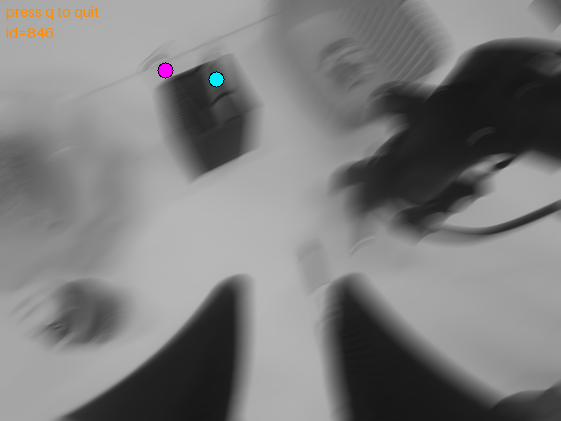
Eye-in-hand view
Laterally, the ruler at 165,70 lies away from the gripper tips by 12.1 cm to the left.
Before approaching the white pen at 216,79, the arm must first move 7.4 cm to the left and 2.4 cm up.
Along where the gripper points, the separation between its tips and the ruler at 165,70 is 35.2 cm.
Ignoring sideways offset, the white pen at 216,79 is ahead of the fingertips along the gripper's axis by 37.4 cm.
